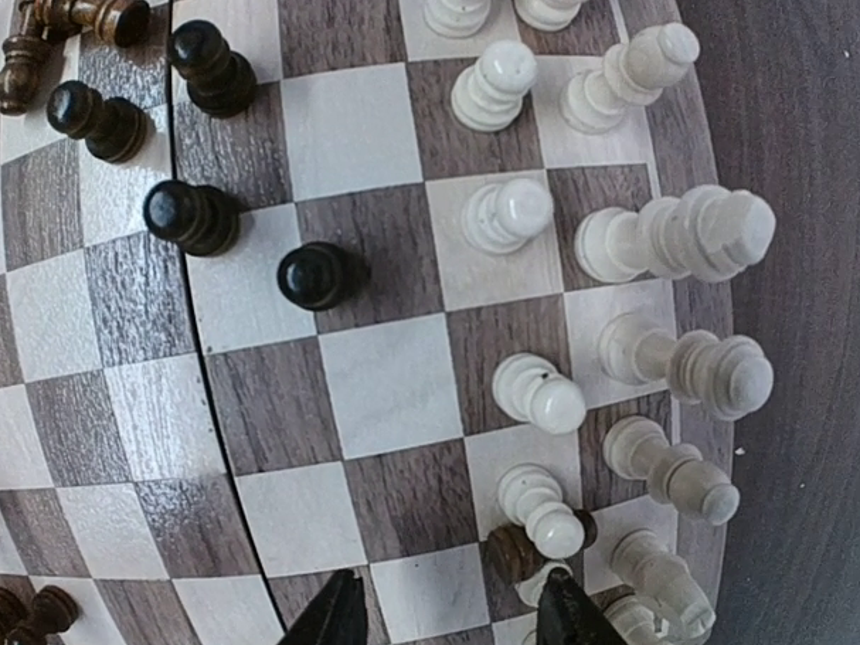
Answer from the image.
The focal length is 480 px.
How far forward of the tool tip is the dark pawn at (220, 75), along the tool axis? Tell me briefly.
3.3 centimetres.
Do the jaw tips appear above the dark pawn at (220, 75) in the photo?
No.
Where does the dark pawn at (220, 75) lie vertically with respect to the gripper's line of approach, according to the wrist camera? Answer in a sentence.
Jog 10.2 centimetres up.
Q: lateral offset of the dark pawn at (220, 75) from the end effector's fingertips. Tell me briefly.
Close to 4.7 centimetres left.
